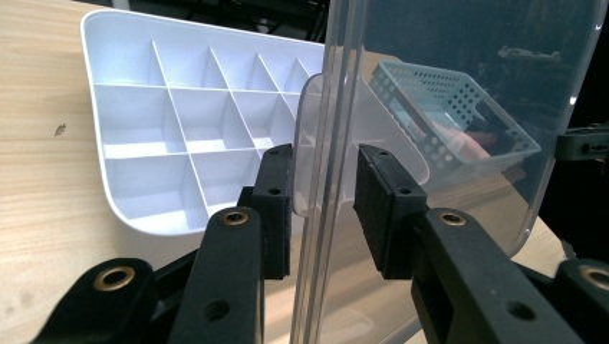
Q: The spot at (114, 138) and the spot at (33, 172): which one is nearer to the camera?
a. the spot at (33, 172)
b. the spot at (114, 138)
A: a.
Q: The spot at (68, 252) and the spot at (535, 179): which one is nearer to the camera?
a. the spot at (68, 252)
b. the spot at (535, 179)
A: a.
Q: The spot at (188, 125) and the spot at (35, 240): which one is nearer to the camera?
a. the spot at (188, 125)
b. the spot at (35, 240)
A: b.
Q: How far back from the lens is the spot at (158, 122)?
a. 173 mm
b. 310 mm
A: b.
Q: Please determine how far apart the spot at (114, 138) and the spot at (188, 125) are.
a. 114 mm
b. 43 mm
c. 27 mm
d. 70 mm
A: d.
